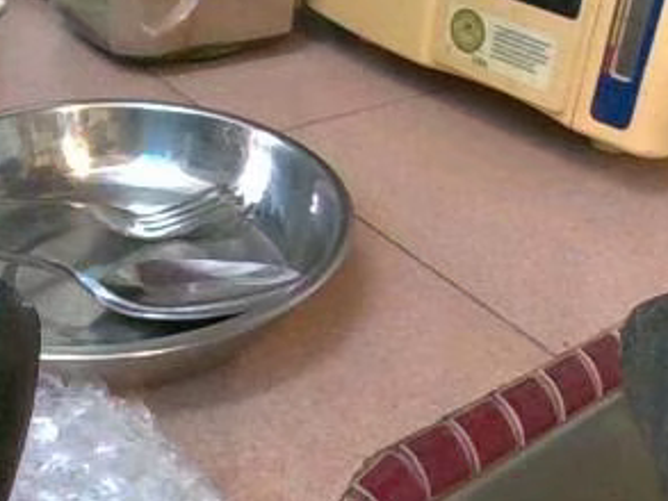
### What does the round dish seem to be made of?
Shiny metal

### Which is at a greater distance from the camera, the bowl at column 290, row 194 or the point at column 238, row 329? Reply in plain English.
From the camera's viewpoint, the farther of the bowl at column 290, row 194 and the point at column 238, row 329 is the bowl at column 290, row 194.

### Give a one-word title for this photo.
Cutlery

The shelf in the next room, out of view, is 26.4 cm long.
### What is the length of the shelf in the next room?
26.4 cm

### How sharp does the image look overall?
Slightly blurry and grainy

